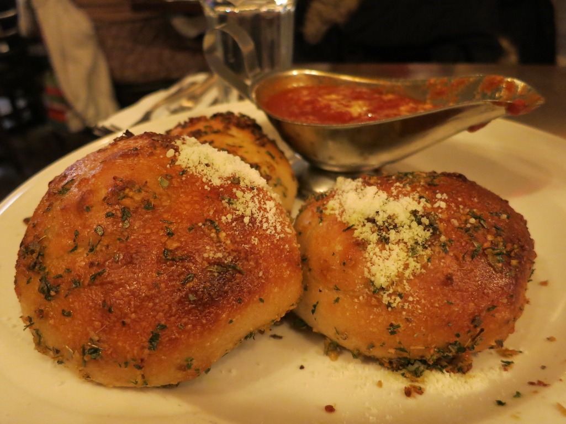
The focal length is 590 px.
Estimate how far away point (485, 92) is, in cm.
27.0
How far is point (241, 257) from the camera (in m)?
0.19
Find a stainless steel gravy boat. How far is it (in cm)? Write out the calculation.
Position in the image: (376, 134)
Edge pixels: (211, 69), (537, 106)
Size in the image = sqrt((537 - 211)**2 + (106 - 69)**2) = 328 px
True size ~ 15.0 cm
Depth = focal length * true size / size in the image = 590 * 15.0 / 328 = 27.0 cm
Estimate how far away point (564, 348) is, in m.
0.20
